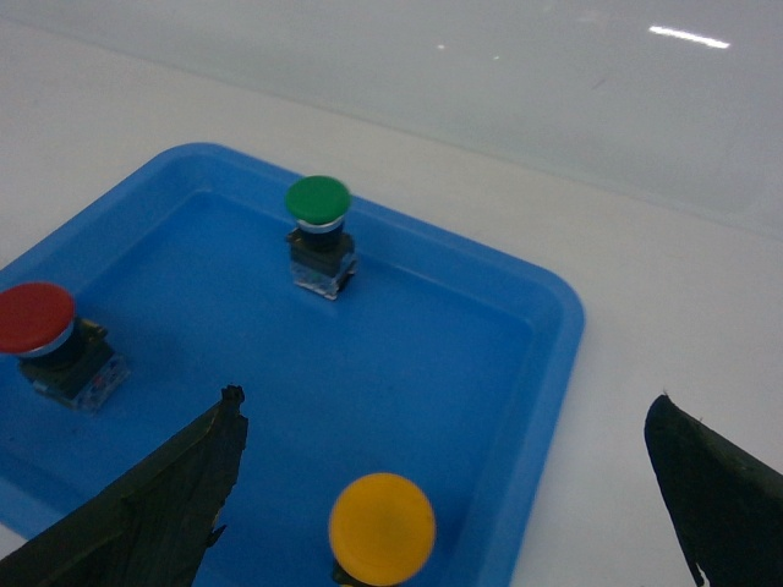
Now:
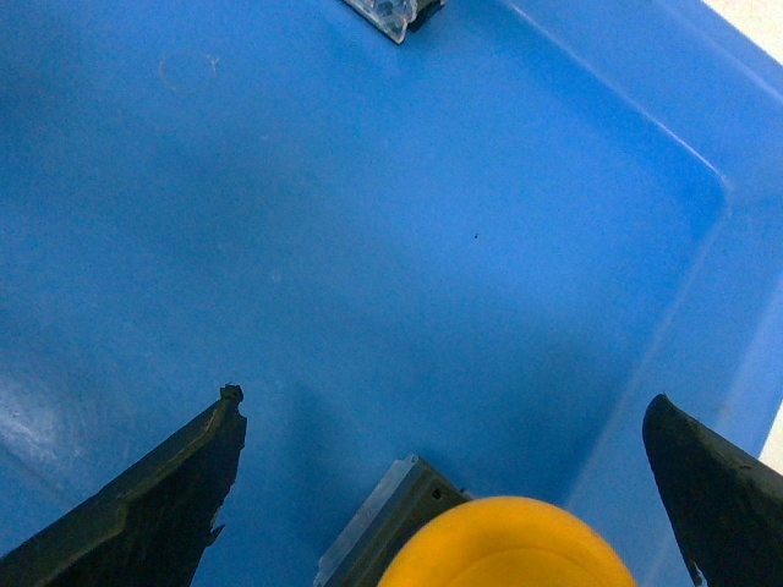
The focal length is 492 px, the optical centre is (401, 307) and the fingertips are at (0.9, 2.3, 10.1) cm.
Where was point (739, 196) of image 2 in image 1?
[538, 328]
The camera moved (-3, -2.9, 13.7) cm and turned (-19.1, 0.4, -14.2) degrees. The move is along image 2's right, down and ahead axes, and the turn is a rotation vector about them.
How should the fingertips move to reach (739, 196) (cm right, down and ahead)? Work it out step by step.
Same point in image 1: (538, 328)
Lens distortion: small
Corrected for the turn = (538, 328) rotated by (19.1, -0.4, 14.2) degrees = (550, 196)
Shift in x = 550 - 739 = -189 px
Pixels from centre = 550 - 401 = 149 px
Depth = (focal length * move right - pixels from centre * move ahead) / shift = (492 * (-3) - 149 * 13.7) / (-189) = (-1476 - 2041.3) / (-189) = -3517.3 / (-189) = 18.6 cm
Right of the camera: about 12.9 cm
Down from the camera: about -4.3 cm
Offset = (right, down, depth) - fingertips = (12.9, -4.3, 18.6) - (0.9, 2.3, 10.1) = (12.0, -6.6, 8.5) cm
Would the fingertips close on that exact spot? no
